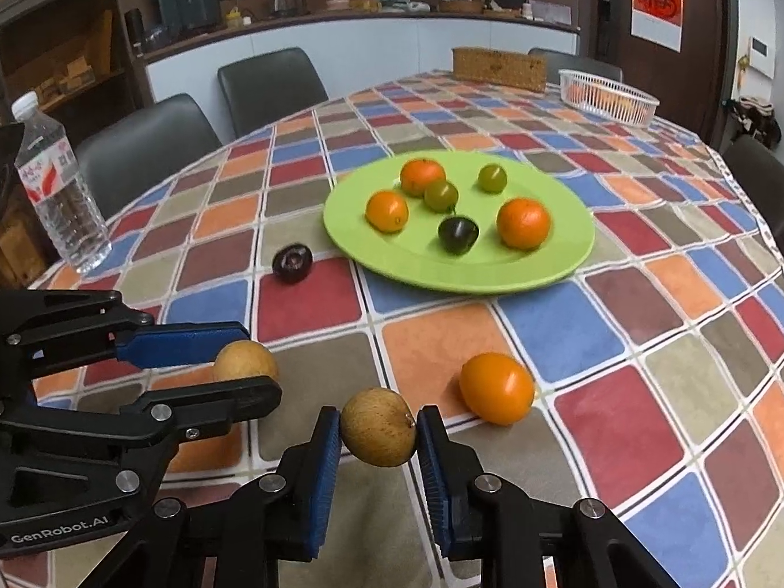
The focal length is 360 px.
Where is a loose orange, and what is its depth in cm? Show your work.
Position in the image: (497, 388)
Opposite edges: (472, 414), (520, 362)
Apparent size = sqrt((520 - 472)^2 + (414 - 362)^2) = 71 px
True size ≈ 3.2 cm
Depth = focal length * true size / apparent size = 360 * 3.2 / 71 = 16.2 cm
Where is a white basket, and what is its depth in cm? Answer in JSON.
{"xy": [607, 97], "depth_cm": 54.2}
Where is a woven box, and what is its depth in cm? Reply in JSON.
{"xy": [498, 68], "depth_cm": 71.6}
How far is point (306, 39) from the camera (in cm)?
101.6
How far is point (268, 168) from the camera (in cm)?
40.8
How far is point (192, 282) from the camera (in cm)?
25.8
